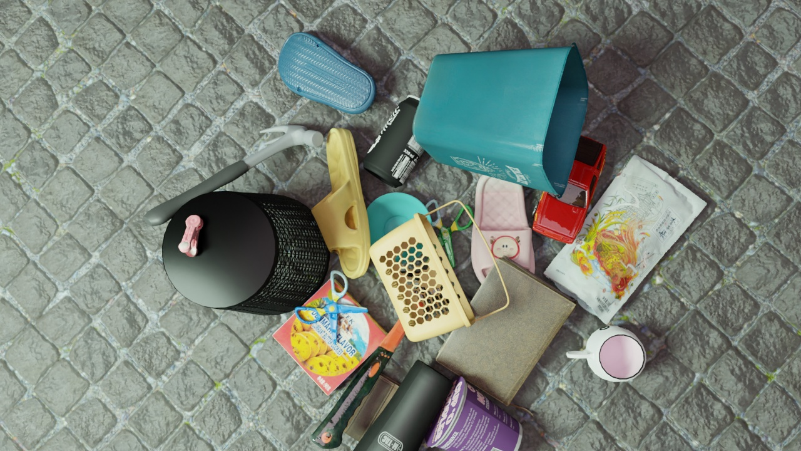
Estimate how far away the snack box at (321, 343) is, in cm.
99.3
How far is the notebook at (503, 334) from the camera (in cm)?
94.9
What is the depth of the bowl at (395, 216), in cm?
99.5
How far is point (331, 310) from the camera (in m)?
0.965
